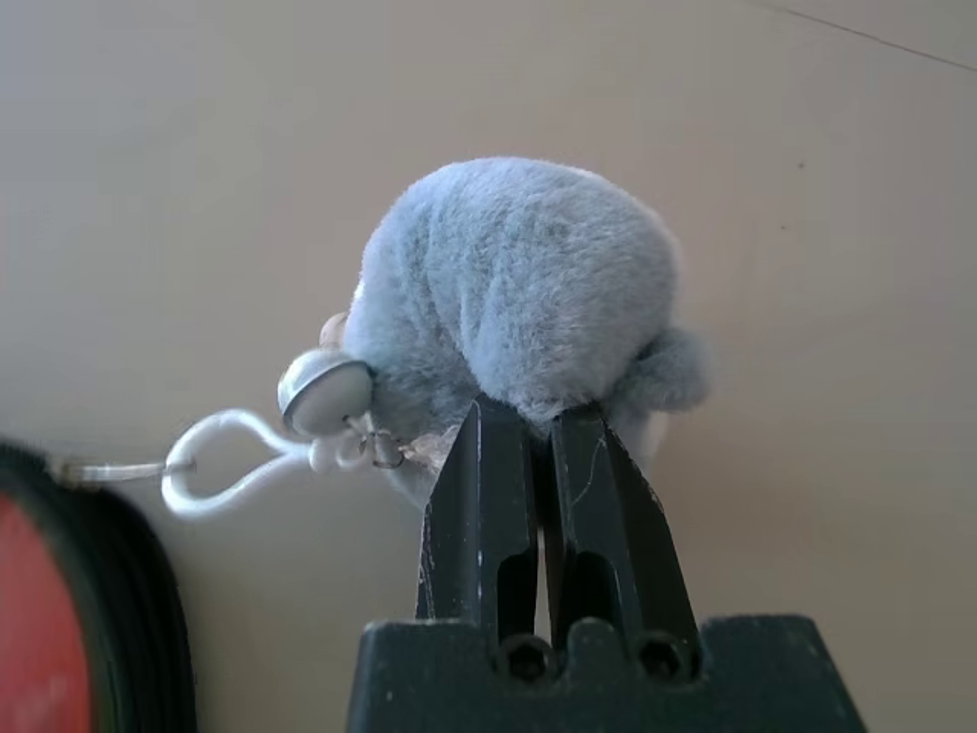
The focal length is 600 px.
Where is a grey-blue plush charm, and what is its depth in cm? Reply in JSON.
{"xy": [521, 278], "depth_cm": 10.2}
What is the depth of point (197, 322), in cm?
17.3
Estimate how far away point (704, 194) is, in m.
0.209
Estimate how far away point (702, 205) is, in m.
0.207
